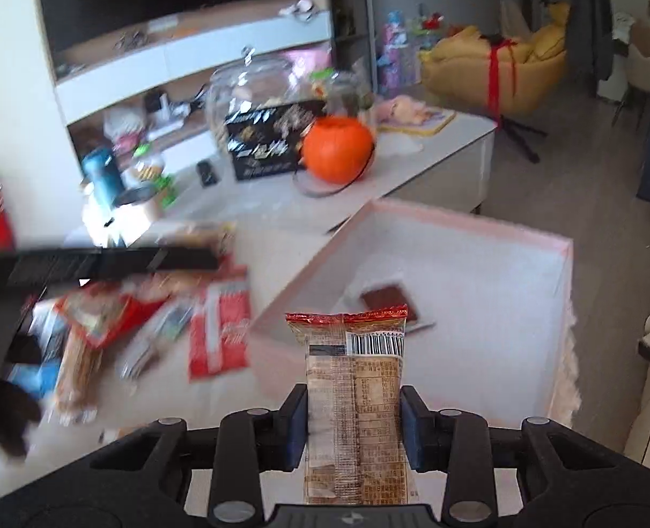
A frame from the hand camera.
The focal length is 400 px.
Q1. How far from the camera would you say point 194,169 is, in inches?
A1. roughly 41.7 inches

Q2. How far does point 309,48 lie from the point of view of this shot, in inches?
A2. roughly 91.6 inches

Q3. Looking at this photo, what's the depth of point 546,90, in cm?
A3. roughly 161.7 centimeters

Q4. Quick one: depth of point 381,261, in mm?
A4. roughly 406 millimeters

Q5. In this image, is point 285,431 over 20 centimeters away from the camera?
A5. nope

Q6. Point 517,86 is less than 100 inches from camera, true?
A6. yep

